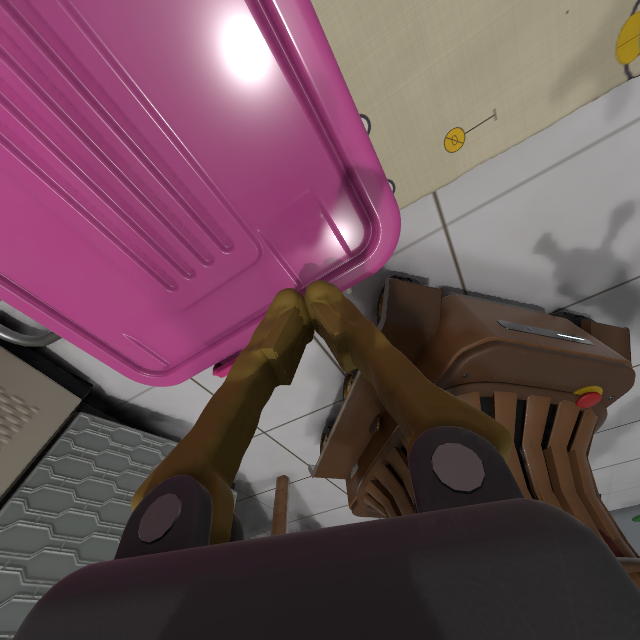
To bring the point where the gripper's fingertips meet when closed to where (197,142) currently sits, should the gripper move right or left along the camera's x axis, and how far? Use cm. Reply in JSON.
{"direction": "left", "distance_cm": 6.2}

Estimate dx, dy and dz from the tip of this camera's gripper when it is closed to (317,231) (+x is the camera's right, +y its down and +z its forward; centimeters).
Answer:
(0.4, -5.3, 4.2)

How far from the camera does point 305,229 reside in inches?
6.95

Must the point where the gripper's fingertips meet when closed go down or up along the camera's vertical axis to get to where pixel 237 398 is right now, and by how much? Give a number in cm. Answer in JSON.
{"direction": "down", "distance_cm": 3.2}

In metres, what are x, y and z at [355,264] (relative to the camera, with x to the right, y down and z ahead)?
(0.025, -0.040, 0.188)

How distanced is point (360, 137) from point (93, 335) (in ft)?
0.823

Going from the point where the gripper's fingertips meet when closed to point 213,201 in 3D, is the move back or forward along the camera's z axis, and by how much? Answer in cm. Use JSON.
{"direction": "forward", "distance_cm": 2.4}

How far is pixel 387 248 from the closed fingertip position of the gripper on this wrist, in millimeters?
82

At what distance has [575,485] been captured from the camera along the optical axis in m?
0.366

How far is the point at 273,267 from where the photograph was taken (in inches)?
7.41

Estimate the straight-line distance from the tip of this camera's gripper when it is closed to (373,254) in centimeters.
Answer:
7.5

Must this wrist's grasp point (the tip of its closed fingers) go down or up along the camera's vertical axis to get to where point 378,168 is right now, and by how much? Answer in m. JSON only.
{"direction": "up", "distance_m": 0.082}

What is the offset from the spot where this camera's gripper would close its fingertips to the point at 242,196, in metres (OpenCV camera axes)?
(-0.042, -0.069, 0.025)

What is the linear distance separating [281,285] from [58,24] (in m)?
0.158

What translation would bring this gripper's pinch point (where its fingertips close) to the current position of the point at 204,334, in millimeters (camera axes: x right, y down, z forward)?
(-92, 19, 84)

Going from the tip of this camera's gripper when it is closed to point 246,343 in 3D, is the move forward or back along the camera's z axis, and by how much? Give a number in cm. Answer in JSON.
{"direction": "forward", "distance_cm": 8.9}

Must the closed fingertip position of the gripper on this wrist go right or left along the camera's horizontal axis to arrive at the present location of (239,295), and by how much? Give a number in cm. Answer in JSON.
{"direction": "left", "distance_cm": 5.6}

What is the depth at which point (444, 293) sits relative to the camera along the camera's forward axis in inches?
17.51

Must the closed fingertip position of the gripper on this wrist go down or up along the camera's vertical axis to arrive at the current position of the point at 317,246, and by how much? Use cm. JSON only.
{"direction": "up", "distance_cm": 4.5}

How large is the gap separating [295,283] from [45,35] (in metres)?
0.167
